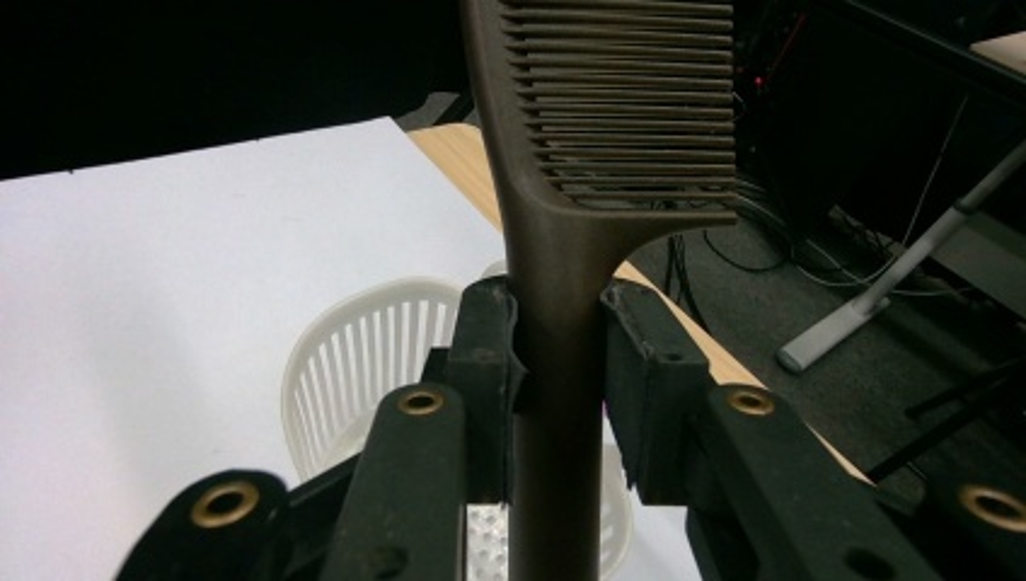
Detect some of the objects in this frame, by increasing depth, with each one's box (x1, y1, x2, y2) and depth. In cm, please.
white plastic basket: [281, 276, 632, 581], 23.6 cm
black cable: [670, 235, 709, 332], 145.2 cm

